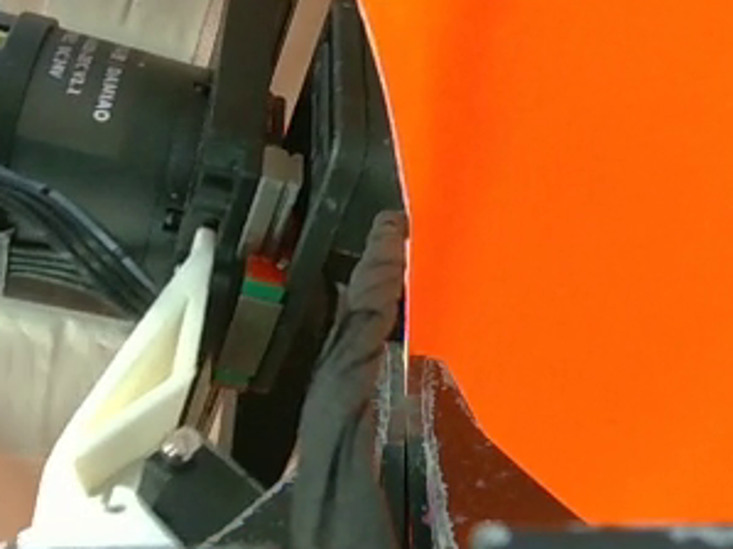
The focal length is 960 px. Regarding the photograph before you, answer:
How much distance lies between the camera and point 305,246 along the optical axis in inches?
6.24

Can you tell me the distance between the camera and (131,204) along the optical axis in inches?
7.15

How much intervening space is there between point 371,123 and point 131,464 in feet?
0.213

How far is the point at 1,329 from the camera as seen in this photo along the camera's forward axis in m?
0.226

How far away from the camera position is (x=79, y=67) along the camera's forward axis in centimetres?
18.4

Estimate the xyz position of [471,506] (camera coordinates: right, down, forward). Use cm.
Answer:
(1.0, 2.1, 8.8)

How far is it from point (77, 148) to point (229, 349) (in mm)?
47

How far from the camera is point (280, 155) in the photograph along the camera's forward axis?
0.540ft

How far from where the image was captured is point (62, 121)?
17.9 cm

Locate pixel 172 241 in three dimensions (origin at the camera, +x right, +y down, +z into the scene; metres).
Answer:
(-0.036, -0.006, 0.184)

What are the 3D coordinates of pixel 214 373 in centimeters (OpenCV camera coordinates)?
(-2.7, 1.8, 17.6)

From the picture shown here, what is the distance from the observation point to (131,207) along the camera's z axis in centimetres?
18.2

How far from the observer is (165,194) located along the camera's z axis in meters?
0.182

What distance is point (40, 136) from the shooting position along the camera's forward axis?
178mm
